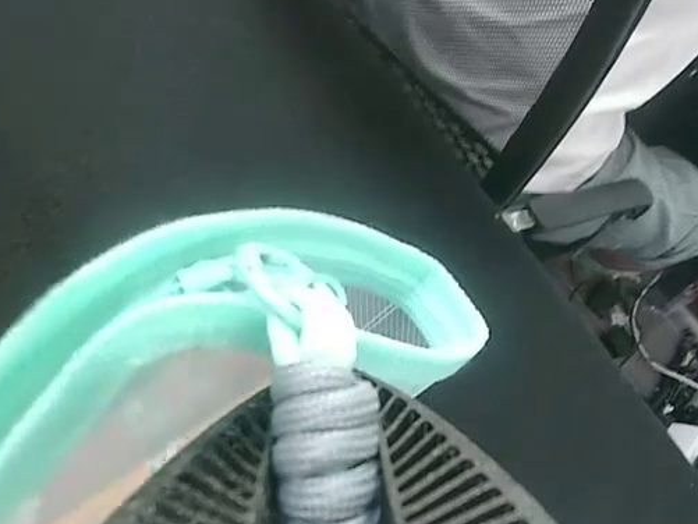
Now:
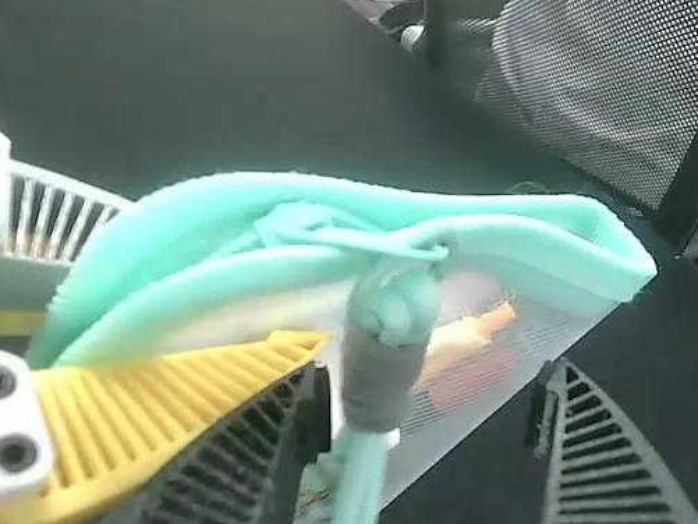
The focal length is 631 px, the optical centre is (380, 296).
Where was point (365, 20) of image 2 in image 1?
out of view
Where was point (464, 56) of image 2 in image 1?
out of view
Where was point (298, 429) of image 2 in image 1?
on the gripper
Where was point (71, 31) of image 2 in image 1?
out of view
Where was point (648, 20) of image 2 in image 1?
out of view
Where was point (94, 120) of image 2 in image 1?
out of view
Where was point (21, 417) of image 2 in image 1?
out of view
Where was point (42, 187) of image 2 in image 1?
out of view
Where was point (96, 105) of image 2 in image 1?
out of view
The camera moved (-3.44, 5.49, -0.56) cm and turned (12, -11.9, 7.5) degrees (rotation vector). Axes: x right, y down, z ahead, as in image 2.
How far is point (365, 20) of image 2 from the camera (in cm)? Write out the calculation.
In image 1: out of view, so can't triangulate
Depth by eye ~ 64.0 cm
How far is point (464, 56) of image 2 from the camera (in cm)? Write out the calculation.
In image 1: out of view, so can't triangulate
Depth by eye ~ 74.7 cm
